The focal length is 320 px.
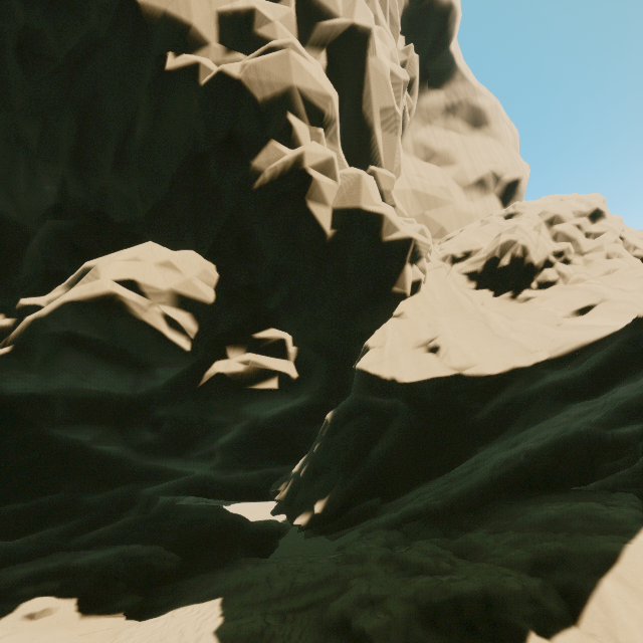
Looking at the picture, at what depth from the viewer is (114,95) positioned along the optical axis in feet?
38.9

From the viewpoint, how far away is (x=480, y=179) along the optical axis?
75.0 feet

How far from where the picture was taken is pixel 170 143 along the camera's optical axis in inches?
482

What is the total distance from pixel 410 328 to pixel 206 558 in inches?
507

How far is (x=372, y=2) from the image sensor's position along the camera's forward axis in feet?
55.9

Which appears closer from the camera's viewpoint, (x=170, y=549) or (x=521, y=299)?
(x=521, y=299)

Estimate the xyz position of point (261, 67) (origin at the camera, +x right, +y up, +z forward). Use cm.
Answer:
(-206, 876, 1110)

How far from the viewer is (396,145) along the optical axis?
57.2ft

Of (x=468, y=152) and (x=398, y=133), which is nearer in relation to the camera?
(x=398, y=133)

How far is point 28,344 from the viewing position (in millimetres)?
9383

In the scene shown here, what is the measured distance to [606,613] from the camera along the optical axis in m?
6.84

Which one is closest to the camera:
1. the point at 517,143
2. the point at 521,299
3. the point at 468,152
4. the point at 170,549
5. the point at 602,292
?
the point at 602,292

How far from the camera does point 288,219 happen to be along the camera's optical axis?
37.4ft

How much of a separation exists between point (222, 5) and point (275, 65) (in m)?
3.52

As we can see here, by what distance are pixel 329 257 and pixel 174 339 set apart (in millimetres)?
5921

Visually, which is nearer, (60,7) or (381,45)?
(60,7)

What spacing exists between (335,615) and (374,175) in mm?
17161

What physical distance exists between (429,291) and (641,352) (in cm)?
634

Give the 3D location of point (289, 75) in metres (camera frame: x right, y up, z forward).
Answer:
(-1.14, 8.83, 11.55)

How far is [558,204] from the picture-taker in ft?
43.3

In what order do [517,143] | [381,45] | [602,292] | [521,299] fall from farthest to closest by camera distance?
1. [517,143]
2. [381,45]
3. [521,299]
4. [602,292]

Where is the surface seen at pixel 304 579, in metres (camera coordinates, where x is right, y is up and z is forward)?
(-0.57, -8.93, 11.14)

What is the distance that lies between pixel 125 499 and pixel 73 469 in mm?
3152
